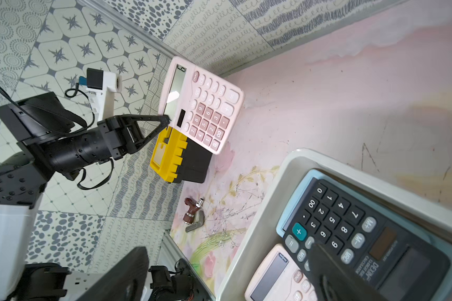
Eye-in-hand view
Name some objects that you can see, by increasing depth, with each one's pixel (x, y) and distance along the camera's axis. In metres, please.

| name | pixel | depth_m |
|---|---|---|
| yellow and black box | [176, 157] | 0.589 |
| brown metal fitting | [188, 218] | 0.661 |

